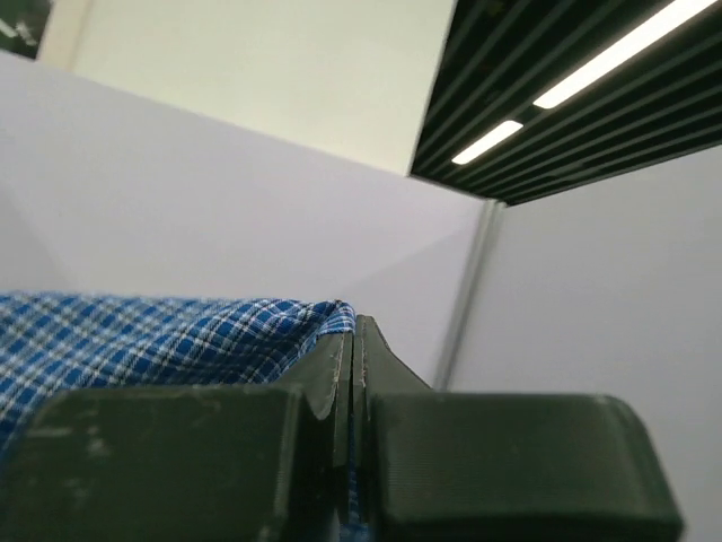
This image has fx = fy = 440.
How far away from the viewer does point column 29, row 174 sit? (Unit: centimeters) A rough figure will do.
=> approx. 81 centimeters
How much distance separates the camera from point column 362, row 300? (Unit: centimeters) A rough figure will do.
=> approx. 88 centimeters
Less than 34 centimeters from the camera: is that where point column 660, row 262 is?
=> no
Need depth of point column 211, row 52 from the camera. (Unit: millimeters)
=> approx. 909 millimeters
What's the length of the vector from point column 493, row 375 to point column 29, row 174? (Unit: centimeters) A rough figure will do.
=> approx. 91 centimeters
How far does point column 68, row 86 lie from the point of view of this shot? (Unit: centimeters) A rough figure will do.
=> approx. 81 centimeters
